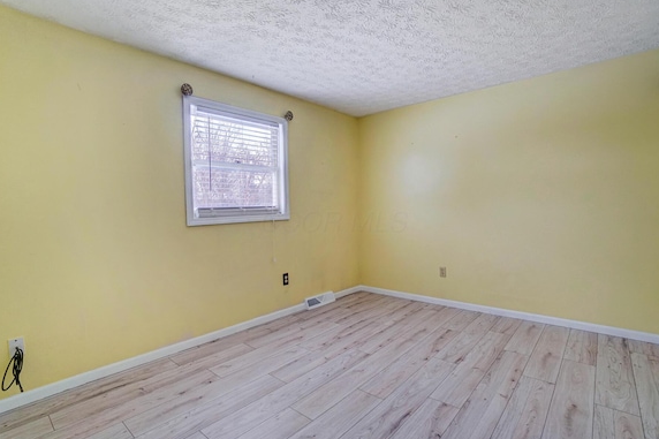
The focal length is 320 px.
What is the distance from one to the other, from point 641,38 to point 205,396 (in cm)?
386

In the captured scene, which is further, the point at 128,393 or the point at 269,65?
the point at 269,65

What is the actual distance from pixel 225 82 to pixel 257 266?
5.65 ft

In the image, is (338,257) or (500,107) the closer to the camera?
(500,107)

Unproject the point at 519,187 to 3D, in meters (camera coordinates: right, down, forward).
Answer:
(1.86, -0.32, 3.07)

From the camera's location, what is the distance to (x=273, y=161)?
327 centimetres

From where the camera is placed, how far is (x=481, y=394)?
1.88 m

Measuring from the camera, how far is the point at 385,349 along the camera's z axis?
2521 millimetres

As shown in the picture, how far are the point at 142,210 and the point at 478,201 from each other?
313cm

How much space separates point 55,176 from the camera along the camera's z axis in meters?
2.01

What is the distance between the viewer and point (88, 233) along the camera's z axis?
6.98 feet

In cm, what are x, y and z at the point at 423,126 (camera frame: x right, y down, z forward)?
(111, -109, 369)

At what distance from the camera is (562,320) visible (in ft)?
9.44

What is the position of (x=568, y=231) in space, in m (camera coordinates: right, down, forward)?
(2.17, 0.10, 2.82)

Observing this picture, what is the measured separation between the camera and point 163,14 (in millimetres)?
1917

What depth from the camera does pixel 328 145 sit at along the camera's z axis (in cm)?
388

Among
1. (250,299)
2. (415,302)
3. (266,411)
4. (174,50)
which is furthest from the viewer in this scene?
(415,302)

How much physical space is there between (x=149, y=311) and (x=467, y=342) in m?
2.54

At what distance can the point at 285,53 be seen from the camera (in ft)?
7.94

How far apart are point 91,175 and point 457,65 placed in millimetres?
2913

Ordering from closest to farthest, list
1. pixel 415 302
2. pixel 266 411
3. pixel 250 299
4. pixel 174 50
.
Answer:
pixel 266 411 < pixel 174 50 < pixel 250 299 < pixel 415 302

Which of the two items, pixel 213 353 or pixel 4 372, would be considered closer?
pixel 4 372

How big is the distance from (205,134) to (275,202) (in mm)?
956
